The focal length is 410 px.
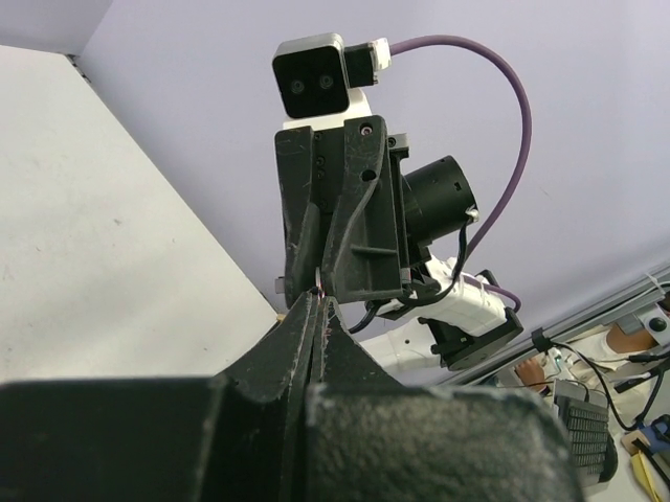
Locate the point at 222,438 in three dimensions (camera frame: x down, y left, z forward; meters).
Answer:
(0.018, 0.011, 0.039)

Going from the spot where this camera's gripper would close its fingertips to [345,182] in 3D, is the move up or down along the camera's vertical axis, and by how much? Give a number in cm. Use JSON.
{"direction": "up", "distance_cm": 5.3}

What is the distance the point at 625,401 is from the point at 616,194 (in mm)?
313

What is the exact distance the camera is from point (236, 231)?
908 mm

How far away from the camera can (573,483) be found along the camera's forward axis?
0.098ft

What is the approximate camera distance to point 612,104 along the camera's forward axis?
0.608 metres

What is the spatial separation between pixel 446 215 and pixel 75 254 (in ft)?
1.754

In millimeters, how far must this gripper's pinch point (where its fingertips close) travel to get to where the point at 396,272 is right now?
77

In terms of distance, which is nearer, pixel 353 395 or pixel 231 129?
pixel 353 395

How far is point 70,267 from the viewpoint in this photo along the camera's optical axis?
0.568 meters

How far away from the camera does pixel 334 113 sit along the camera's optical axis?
0.257 meters

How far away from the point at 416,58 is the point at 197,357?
1.974ft

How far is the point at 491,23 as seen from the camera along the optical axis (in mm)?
630

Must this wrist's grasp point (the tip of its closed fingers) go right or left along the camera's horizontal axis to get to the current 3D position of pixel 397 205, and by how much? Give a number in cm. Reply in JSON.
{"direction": "right", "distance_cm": 4.3}

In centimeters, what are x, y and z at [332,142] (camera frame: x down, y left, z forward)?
(-6.5, 0.0, 23.5)

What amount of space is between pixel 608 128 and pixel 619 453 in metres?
2.506

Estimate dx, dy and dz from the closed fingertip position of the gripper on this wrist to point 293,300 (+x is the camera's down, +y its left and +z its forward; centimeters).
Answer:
(0.0, 1.0, 0.5)

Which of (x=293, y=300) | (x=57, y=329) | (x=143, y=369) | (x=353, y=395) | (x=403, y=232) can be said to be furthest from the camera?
(x=143, y=369)

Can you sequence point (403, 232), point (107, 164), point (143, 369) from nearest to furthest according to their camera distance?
1. point (403, 232)
2. point (143, 369)
3. point (107, 164)

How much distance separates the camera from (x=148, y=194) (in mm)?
766

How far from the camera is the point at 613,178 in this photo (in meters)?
0.637

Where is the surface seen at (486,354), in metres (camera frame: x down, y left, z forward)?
(0.131, -0.204, 0.545)

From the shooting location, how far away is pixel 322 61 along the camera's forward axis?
23.8 centimetres

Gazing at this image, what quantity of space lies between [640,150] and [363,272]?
2.066 feet

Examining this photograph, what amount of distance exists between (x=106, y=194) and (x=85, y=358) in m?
0.301

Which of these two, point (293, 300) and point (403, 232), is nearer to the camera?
point (293, 300)
